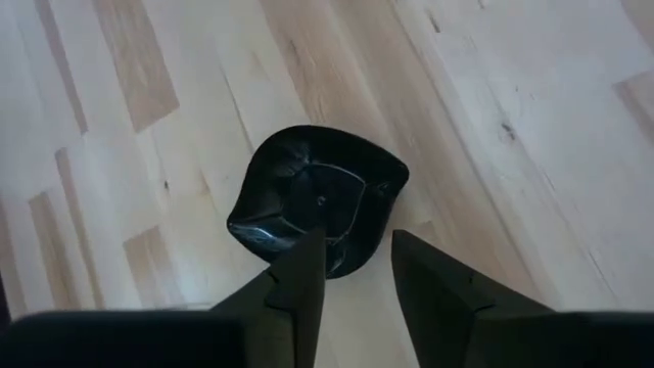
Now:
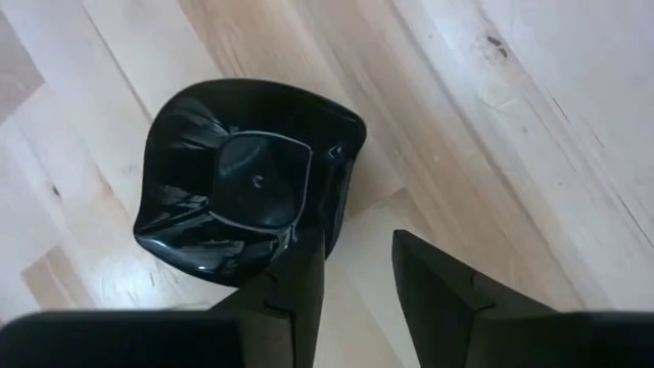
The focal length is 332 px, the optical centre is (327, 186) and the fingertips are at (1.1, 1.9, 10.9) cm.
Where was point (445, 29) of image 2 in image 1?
[472, 113]
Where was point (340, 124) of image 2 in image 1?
[390, 167]
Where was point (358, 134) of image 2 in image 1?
[402, 176]
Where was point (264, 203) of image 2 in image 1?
[322, 217]
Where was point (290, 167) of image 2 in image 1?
[347, 194]
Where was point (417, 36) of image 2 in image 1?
[452, 114]
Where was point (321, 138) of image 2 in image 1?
[373, 176]
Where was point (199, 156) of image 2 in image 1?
[283, 177]
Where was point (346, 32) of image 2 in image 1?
[403, 105]
